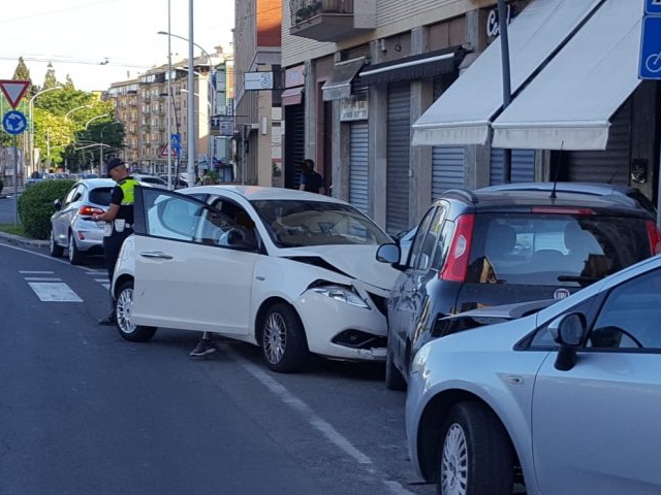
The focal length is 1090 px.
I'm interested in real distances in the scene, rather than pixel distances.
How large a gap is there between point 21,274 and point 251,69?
94.4 ft

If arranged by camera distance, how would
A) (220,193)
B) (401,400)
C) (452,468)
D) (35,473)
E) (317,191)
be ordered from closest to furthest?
(452,468) → (35,473) → (401,400) → (220,193) → (317,191)

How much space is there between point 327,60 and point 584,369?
22.9 m

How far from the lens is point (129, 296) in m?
11.3

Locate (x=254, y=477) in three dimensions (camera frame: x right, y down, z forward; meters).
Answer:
(-0.44, 1.35, 6.39)

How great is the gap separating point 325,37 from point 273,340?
52.3 ft

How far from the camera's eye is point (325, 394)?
8915 mm

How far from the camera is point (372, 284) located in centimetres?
954

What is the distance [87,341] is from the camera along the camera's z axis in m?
11.4

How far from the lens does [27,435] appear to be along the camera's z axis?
7.28 metres

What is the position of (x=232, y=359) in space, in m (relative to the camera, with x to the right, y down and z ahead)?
(-0.94, 1.08, 10.52)

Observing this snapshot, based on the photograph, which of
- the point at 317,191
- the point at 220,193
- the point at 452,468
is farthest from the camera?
the point at 317,191

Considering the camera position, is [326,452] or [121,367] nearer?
[326,452]

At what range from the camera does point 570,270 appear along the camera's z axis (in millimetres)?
6882

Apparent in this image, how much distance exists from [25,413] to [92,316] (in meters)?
5.49

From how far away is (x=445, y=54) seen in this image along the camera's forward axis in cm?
1865

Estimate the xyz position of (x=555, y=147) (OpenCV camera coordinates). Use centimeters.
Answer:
(236, -105, 1150)

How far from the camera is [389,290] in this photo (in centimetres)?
953

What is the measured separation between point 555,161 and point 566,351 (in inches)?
456

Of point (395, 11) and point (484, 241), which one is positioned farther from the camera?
point (395, 11)

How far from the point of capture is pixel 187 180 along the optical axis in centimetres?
3842

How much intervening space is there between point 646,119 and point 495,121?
189 centimetres

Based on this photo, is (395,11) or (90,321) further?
(395,11)
